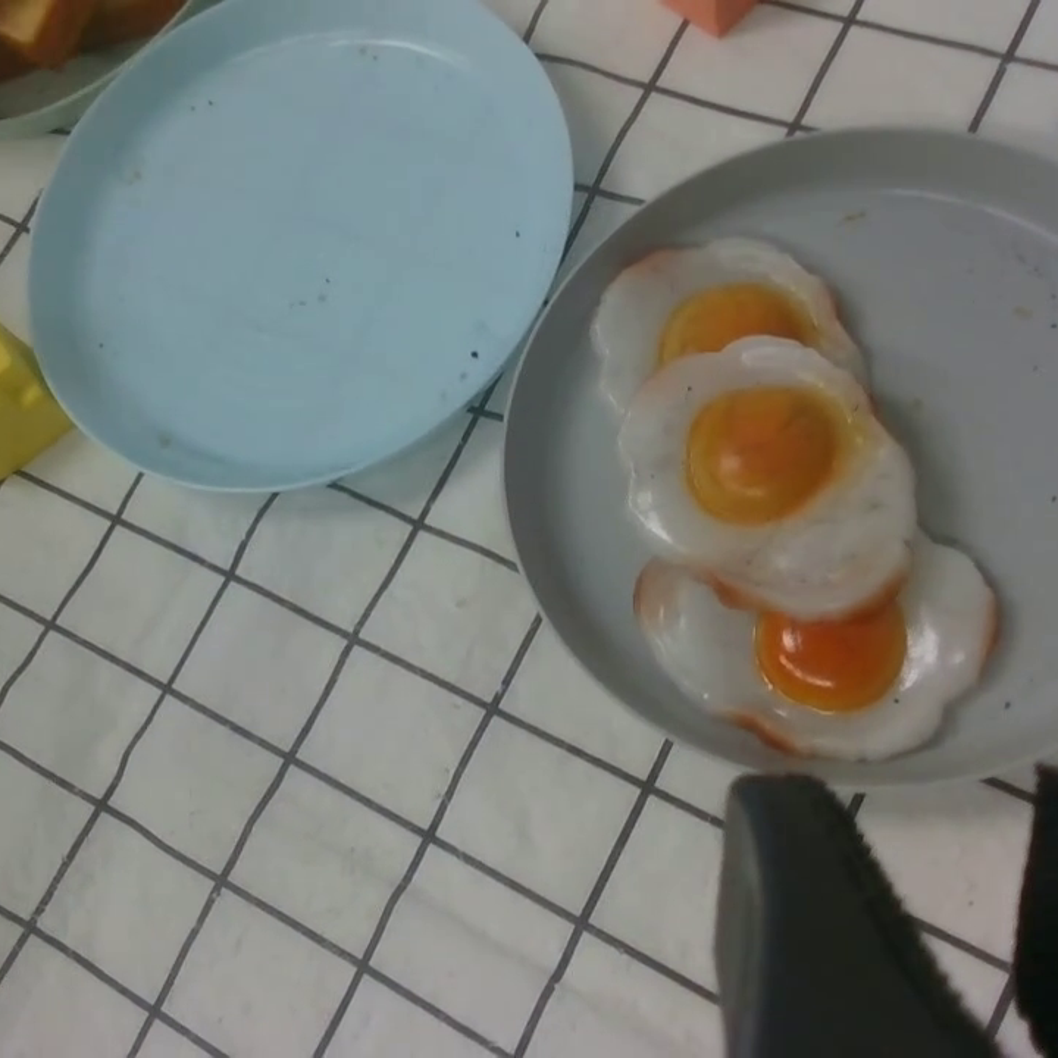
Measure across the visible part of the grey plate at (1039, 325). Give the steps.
Physical size ~ 18.3 cm
Opposite edges: (880, 131), (880, 785)
Size in pixels = 785 - 131 = 654 px
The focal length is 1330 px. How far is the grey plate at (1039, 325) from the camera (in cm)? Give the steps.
Depth = focal length * physical size / size in pixels = 1330 * 18.3 / 654 = 37.2 cm
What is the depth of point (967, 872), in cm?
32.7
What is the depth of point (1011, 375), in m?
0.360
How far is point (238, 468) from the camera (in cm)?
42.6
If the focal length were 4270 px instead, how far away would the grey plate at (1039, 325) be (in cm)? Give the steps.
Depth = focal length * physical size / size in pixels = 4270 * 18.3 / 654 = 119.5 cm
